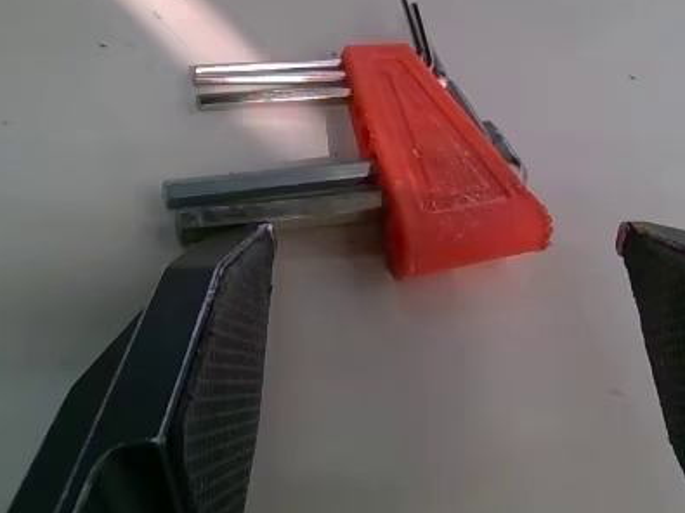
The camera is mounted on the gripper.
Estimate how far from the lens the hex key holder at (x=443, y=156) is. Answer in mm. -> Estimated at 121 mm.
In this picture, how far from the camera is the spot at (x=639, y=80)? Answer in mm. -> Roughly 165 mm from the viewpoint.
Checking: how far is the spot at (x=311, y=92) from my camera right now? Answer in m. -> 0.131 m or so.
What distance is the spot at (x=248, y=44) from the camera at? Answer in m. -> Maybe 0.134 m.
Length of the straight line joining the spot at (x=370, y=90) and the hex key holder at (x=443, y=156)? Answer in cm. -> About 1.9 cm apart.
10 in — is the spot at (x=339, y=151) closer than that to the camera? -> Yes
